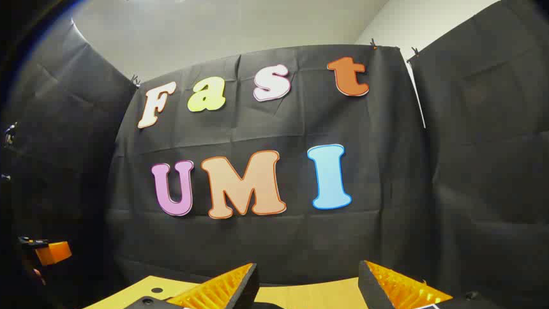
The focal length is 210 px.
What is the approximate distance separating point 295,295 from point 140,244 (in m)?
0.879

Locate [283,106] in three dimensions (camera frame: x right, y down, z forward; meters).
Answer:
(0.036, -0.258, 0.966)

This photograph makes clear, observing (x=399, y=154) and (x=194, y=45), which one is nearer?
(x=399, y=154)

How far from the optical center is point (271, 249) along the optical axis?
792mm

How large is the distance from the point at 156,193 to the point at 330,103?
98.3cm

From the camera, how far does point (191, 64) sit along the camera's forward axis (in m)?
1.304

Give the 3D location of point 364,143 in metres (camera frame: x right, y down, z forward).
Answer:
(0.393, -0.067, 0.868)

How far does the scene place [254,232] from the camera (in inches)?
32.45

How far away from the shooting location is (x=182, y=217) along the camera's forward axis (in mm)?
883

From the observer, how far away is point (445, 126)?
726mm

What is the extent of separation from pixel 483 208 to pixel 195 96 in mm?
1460

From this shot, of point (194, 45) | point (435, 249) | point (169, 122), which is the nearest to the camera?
point (435, 249)

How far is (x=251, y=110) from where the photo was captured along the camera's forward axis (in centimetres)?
98.5

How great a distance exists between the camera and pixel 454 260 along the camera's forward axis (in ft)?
1.764

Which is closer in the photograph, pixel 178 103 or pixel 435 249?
pixel 435 249

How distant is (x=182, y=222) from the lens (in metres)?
0.876

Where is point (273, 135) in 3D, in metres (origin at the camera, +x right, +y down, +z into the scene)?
(-0.005, -0.100, 0.933)

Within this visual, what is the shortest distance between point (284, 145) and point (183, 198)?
545 millimetres

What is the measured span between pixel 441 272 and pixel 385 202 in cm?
51.3

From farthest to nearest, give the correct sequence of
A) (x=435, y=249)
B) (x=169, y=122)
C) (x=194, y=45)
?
(x=194, y=45)
(x=169, y=122)
(x=435, y=249)

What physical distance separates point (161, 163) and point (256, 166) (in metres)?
0.520

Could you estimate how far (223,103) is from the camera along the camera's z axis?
1024 mm

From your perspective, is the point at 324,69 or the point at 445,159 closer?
the point at 445,159
